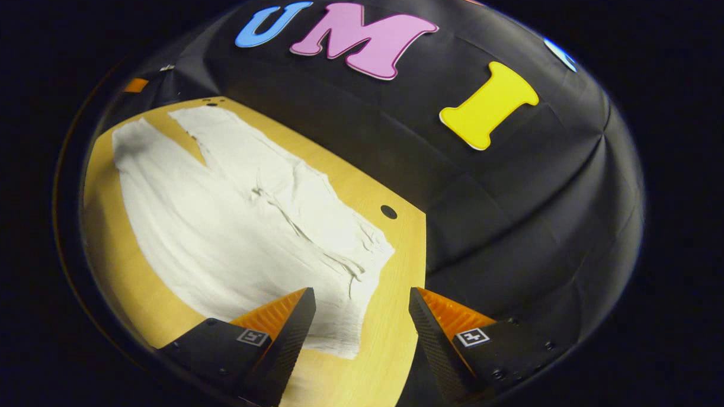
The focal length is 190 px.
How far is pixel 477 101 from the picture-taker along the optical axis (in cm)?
32.7

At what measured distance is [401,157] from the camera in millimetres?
537

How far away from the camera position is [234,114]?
0.446m

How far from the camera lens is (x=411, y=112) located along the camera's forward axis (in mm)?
431

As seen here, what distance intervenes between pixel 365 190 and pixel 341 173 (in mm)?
91

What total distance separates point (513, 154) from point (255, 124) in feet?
2.636

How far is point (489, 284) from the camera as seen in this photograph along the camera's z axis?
1.330 ft

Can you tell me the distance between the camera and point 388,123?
0.475 meters

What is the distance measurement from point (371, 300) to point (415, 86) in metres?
0.531

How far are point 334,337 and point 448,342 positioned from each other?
0.605 ft

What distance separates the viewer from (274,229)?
26.8 centimetres

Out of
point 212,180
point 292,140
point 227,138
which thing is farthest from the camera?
point 292,140

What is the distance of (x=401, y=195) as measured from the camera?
0.629 metres

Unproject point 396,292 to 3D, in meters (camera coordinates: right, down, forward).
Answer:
(0.063, 0.187, 0.310)

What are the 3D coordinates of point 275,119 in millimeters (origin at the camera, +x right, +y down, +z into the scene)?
(-312, -347, 576)

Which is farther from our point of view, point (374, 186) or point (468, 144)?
point (374, 186)

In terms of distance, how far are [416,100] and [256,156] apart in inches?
16.79

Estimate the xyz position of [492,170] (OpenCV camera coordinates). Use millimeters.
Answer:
(385, -113, 455)

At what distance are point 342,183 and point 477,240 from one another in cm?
47.8

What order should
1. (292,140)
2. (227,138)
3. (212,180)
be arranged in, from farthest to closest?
(292,140) → (227,138) → (212,180)

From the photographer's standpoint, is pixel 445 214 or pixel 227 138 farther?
pixel 445 214

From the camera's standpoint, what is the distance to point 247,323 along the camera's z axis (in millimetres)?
72

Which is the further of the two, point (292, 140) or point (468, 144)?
point (292, 140)
